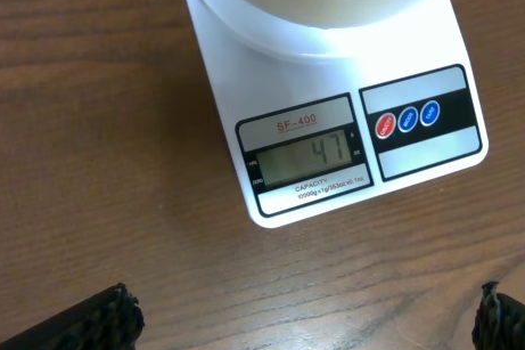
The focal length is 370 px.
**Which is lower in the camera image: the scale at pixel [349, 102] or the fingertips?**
the fingertips

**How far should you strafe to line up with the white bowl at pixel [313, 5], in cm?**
right: 0.2 cm

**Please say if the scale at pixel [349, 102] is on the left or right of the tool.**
right

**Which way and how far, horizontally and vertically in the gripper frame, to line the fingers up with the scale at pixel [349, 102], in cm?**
right: 2.3 cm, up: 2.1 cm

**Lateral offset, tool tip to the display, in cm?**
right: 0.4 cm

